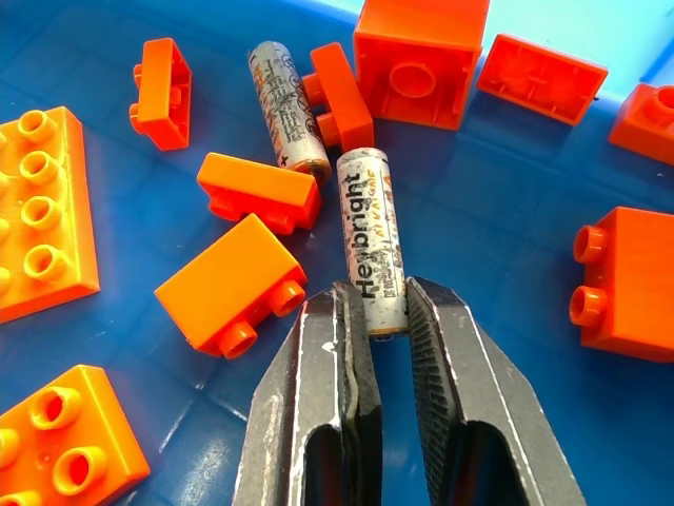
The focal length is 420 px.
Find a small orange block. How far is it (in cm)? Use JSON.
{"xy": [71, 452], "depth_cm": 8.8}
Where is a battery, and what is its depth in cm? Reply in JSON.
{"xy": [291, 121], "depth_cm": 11.5}
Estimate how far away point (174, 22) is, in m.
0.15
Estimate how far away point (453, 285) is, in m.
0.11
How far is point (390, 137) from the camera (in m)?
0.13
